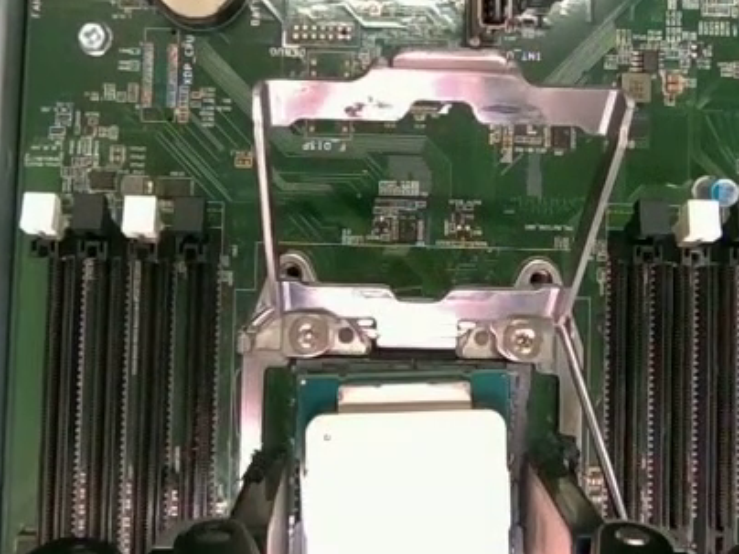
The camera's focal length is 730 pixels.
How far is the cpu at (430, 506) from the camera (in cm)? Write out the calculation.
True size: about 4.2 cm
Endpoints: (302, 506), (509, 506)
Size in the image = 509 - 302 = 207 px
Distance from the camera = focal length * true size / size in the image = 730 * 4.2 / 207 = 14.8 cm
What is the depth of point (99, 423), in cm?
15.8
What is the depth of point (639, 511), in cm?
15.9
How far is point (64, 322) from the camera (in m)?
0.16
